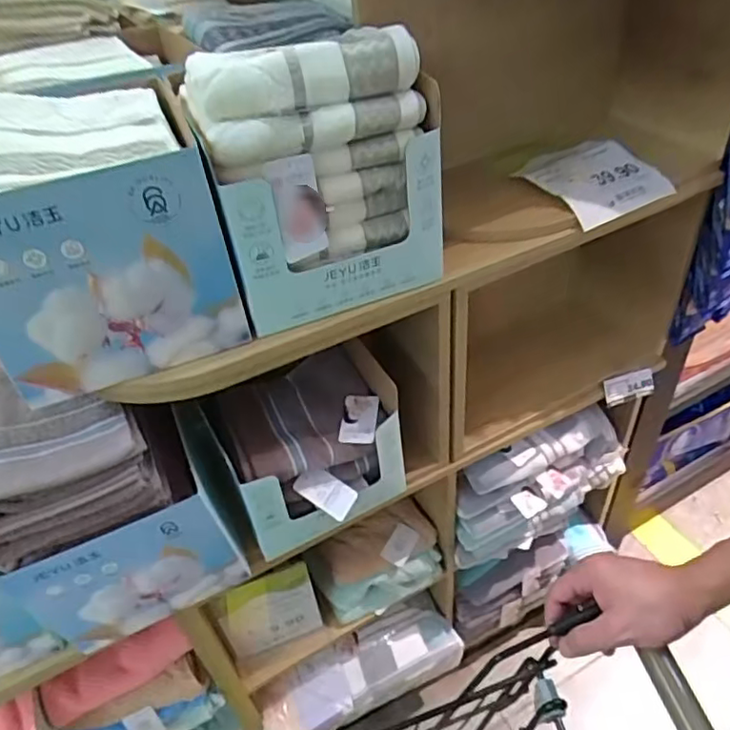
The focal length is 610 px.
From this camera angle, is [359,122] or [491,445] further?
[491,445]

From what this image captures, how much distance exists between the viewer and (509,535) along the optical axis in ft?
3.352

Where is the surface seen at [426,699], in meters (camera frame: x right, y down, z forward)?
(0.136, 0.742, 1.340)

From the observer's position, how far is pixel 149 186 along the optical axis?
44.9 centimetres

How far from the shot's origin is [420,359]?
2.482 feet

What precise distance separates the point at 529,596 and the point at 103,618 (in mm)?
893

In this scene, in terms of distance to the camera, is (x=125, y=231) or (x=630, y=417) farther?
(x=630, y=417)

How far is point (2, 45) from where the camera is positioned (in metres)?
0.692

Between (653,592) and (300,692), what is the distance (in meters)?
0.784

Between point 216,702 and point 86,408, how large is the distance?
0.585 metres

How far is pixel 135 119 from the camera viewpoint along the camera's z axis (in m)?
0.534

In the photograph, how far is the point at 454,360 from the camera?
2.441 feet

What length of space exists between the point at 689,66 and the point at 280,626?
3.223ft

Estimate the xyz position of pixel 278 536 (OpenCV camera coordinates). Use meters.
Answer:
(-0.101, 0.201, 0.711)

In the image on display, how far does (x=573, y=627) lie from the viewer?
53.8 cm

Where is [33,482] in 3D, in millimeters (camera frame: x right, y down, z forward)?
(-284, 101, 519)

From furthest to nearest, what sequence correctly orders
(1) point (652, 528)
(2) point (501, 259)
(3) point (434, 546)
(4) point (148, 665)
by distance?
(1) point (652, 528) > (3) point (434, 546) > (4) point (148, 665) > (2) point (501, 259)

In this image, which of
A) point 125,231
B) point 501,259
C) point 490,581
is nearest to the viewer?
point 125,231

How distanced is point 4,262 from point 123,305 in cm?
9.0

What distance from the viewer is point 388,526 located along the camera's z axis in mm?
1026

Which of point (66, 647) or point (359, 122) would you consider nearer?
point (359, 122)

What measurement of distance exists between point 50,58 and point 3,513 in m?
0.485

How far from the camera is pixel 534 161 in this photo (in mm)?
763
